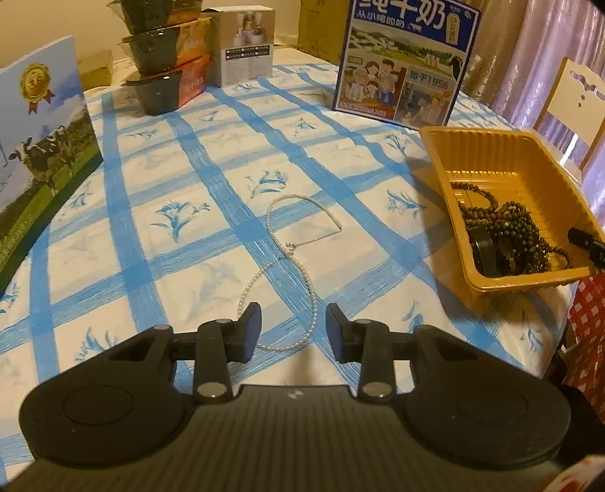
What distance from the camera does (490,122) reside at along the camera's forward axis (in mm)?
630

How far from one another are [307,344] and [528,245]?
250 millimetres

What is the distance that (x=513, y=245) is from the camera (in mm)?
239

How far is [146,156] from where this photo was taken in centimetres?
34.5

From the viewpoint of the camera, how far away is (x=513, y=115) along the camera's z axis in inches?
45.87

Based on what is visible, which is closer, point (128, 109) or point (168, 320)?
point (168, 320)

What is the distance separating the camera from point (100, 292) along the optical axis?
0.207 m

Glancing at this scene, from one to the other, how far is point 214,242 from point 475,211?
304 mm

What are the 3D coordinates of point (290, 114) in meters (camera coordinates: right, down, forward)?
(-0.008, -0.215, 0.451)

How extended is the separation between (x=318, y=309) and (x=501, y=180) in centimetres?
35.8

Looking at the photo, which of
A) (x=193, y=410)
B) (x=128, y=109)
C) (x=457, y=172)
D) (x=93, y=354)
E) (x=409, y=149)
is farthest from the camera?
(x=128, y=109)

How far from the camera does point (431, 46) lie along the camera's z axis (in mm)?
353

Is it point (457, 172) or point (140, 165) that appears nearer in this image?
point (140, 165)

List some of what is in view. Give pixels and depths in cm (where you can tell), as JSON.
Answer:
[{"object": "ribbed mustard-yellow plastic tray", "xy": [529, 282], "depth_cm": 17.5}, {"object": "white tablecloth", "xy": [196, 242], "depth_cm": 25.5}, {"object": "blue illustrated milk carton", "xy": [404, 64], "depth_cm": 39.2}, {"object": "white pearl-bead necklace", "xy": [298, 265]}]

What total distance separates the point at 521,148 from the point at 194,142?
50.1cm

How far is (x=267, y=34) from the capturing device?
0.498 metres

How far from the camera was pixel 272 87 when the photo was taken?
0.546 m

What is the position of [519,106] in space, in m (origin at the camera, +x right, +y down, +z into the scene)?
(1.311, -0.777, 1.109)
